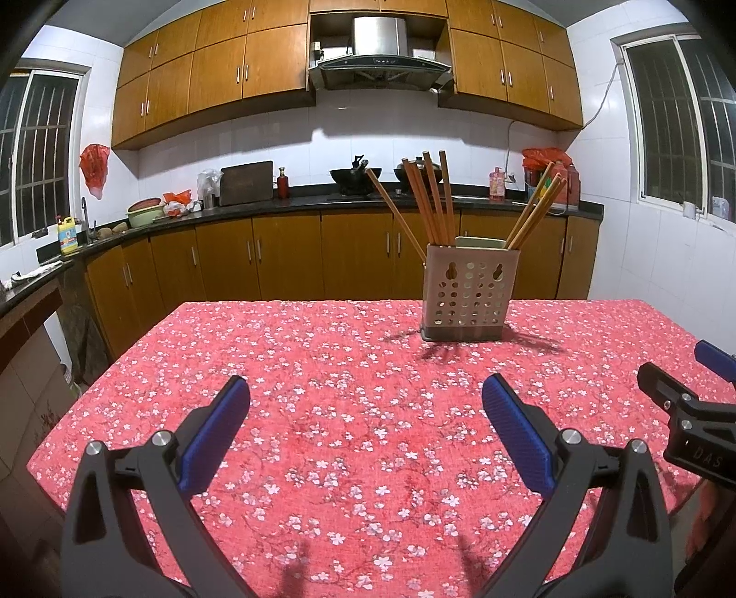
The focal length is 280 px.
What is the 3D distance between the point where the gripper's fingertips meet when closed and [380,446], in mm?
147

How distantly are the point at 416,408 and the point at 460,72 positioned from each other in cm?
192.6

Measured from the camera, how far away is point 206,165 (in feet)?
5.737

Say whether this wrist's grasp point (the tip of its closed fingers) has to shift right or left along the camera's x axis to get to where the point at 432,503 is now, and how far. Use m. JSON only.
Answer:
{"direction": "right", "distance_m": 0.052}

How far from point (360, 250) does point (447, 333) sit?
1153mm

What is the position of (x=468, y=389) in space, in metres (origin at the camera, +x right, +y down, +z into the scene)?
(0.119, 0.105, 0.306)

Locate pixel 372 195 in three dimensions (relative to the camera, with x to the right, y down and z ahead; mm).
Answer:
(32, -616, 1584)

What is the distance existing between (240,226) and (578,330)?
5.059 feet

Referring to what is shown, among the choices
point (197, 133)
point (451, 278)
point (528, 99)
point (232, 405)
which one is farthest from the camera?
point (197, 133)

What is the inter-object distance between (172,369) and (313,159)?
1845 mm

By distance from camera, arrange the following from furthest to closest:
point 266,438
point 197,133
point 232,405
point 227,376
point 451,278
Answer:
1. point 197,133
2. point 451,278
3. point 227,376
4. point 266,438
5. point 232,405

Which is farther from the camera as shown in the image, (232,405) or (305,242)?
(305,242)

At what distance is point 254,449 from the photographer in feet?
0.742

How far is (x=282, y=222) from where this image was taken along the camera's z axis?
4.656ft

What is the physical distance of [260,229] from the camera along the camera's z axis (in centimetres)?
142.3

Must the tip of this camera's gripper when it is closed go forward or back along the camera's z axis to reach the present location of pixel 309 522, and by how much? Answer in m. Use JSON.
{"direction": "forward", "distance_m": 0.031}

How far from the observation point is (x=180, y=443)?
62mm

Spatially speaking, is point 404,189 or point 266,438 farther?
point 404,189

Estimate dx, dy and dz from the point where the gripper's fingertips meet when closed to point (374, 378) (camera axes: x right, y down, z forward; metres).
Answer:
(0.010, 0.061, 0.204)

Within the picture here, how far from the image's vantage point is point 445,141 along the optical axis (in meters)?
1.791

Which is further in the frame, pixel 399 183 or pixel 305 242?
pixel 399 183

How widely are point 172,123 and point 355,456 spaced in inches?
87.78

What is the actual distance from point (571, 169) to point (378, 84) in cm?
154.7

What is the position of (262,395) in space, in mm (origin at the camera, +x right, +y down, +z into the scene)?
(-120, 110, 299)

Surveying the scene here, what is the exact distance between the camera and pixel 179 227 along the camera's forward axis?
4.527 ft

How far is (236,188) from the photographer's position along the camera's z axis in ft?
5.841

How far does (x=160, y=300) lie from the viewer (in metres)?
1.513
